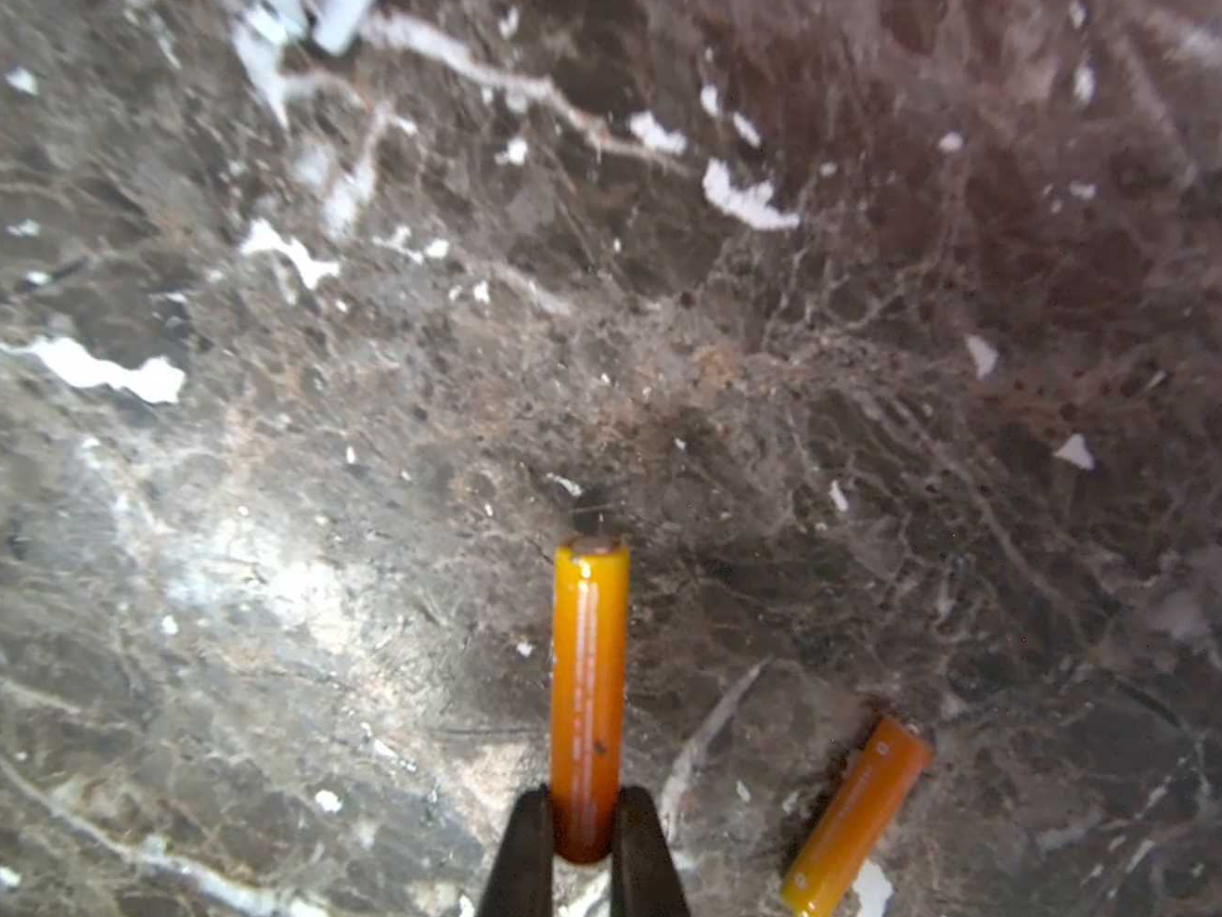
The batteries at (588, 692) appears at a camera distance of 3.3 in.
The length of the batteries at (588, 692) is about 1.7 in.
